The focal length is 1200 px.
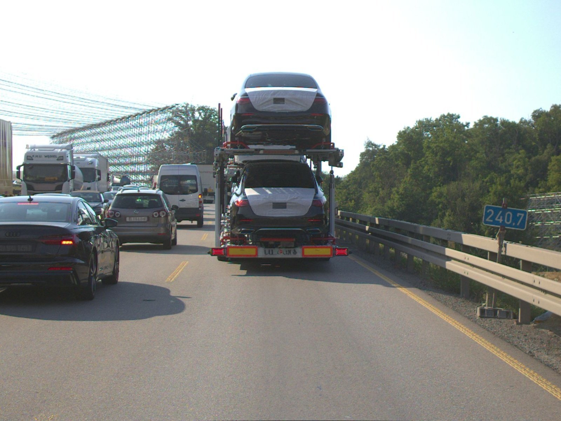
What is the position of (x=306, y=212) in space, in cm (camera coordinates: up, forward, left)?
(-3, 2155, -47)

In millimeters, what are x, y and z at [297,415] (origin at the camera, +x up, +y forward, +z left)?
(-1412, 8339, -117)

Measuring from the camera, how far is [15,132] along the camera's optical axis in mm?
41995

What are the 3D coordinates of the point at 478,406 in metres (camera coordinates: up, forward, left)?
(-1.43, 8.77, -1.45)

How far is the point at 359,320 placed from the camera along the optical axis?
1429 cm

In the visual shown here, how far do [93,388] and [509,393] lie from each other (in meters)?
3.21

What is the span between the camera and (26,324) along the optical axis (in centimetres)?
1381

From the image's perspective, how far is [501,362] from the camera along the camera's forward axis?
10.9 m

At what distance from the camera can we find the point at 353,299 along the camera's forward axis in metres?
17.0

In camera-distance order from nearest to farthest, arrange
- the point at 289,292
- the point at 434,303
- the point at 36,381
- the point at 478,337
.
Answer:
the point at 36,381 → the point at 478,337 → the point at 434,303 → the point at 289,292

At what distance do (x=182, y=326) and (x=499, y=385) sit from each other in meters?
4.86

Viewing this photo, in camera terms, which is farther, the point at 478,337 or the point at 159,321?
the point at 159,321

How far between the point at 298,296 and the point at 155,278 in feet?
14.4

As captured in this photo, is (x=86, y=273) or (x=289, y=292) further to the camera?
(x=289, y=292)

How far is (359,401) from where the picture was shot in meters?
8.93

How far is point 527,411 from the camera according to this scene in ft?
28.1

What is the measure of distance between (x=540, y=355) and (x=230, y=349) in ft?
9.98

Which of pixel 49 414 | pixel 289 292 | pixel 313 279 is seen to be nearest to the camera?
pixel 49 414

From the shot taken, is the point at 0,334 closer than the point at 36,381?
No

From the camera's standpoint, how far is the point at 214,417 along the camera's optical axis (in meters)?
8.25

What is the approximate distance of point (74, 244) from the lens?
50.6 feet

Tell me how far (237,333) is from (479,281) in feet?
20.4

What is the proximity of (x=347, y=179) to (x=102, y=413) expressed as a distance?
17306mm
